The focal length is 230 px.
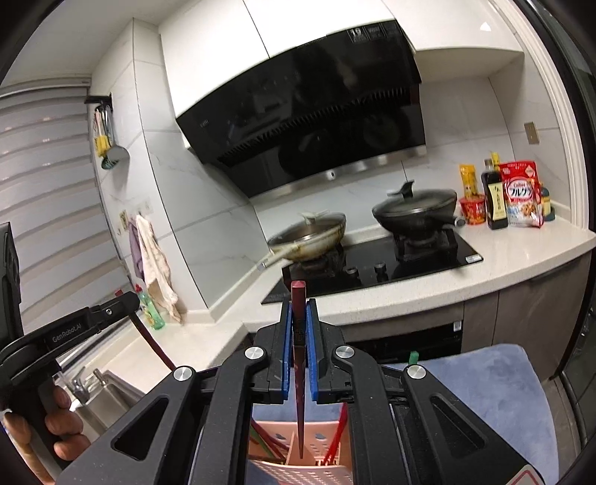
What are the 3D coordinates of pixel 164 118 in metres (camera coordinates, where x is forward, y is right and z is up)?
(0.693, -0.542, 0.526)

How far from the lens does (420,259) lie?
683 millimetres

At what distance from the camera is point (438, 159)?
2.847 ft

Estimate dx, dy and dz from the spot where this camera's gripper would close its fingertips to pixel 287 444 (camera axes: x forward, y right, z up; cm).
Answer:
(12.0, -1.9, -24.6)

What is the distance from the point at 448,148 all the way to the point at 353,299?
2.741 feet

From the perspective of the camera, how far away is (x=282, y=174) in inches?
39.75

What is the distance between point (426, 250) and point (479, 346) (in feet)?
1.255

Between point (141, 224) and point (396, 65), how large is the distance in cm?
103.5

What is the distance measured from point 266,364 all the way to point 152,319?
1040 mm

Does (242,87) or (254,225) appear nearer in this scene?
(242,87)

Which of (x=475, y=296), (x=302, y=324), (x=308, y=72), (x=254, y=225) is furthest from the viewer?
(x=254, y=225)

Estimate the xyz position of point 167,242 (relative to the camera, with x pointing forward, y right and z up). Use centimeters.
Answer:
(72.1, -46.7, 3.0)

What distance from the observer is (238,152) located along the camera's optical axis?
2.901 ft

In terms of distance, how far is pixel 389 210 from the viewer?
2.303ft

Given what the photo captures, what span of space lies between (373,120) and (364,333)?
0.762 m

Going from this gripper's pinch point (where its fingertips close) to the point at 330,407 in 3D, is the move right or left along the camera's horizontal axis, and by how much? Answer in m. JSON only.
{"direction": "right", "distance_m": 0.059}

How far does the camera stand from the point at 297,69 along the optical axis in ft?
1.876

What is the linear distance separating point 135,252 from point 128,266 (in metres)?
0.230

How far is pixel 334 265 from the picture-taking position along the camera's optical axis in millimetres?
871

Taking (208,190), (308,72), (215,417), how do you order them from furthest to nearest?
(208,190) → (308,72) → (215,417)

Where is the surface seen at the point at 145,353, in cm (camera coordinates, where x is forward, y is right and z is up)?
(67.4, -59.2, -39.2)

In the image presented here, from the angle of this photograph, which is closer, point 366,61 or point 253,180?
point 366,61

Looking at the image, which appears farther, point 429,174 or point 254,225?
point 254,225

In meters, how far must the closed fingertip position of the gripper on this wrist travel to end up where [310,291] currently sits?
0.647

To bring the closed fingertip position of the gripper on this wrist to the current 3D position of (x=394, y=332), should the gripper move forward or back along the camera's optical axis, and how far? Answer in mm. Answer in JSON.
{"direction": "forward", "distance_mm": 452}

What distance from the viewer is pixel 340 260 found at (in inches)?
36.18

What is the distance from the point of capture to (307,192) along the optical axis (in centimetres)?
111.0
